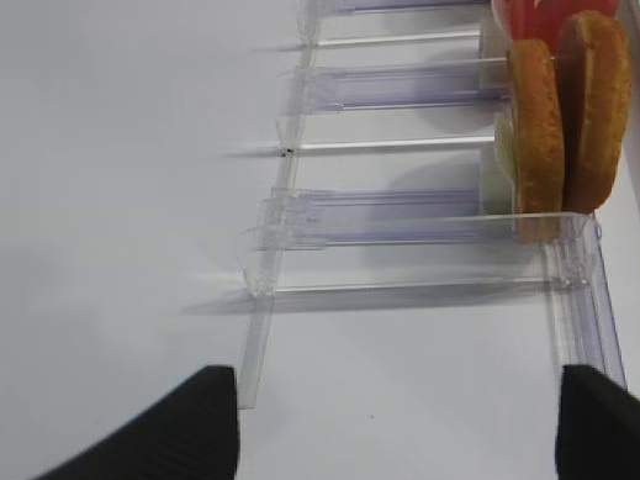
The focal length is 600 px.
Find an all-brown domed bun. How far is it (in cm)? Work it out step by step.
Position in the image: (593, 62)
Edge pixels: (562, 113), (629, 110)
Size in the image = sqrt((629 - 562)^2 + (113 - 110)^2) = 67 px
Actual size ≈ 2.9 cm
Depth = focal length * actual size / size in the image = 600 * 2.9 / 67 = 26.0 cm
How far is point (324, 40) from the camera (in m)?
0.455
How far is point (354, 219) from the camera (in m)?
0.356
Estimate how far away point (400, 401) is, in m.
0.289
